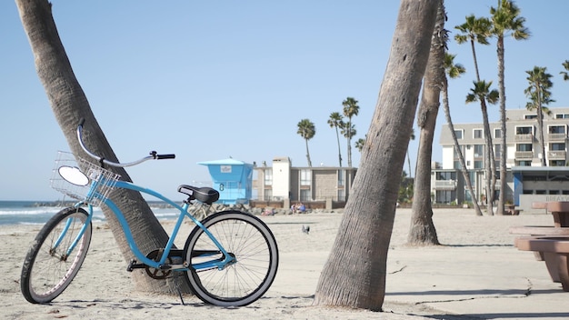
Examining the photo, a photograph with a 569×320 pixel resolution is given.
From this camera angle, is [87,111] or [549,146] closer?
[87,111]

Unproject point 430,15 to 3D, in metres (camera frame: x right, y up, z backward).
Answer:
(1.30, 1.29, -5.59)

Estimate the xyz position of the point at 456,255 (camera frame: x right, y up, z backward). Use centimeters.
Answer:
(354, -195, -1287)

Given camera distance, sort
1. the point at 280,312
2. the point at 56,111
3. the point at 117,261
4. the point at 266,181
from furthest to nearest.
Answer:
the point at 266,181 > the point at 117,261 > the point at 56,111 > the point at 280,312

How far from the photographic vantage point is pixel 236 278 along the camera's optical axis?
8461mm

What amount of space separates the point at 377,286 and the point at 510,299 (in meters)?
2.57

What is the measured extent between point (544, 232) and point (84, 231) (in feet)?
21.9

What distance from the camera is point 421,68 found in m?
5.53

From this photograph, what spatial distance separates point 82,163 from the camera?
574cm

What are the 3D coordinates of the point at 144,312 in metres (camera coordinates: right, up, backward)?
(-1.08, -1.18, -4.86)

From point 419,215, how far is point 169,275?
35.1 feet

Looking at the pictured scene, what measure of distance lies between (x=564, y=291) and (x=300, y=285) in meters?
3.22

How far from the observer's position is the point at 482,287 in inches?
316

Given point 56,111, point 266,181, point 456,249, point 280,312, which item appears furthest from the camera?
point 266,181

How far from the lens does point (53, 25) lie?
6.54 meters

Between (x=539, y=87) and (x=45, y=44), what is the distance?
2680 inches

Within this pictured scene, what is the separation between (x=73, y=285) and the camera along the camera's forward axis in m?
7.92

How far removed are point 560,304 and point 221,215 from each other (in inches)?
153

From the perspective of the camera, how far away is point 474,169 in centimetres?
7600

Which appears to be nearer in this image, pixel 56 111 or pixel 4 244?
pixel 56 111

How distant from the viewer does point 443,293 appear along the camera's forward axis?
7.50m

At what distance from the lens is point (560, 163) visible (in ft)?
260
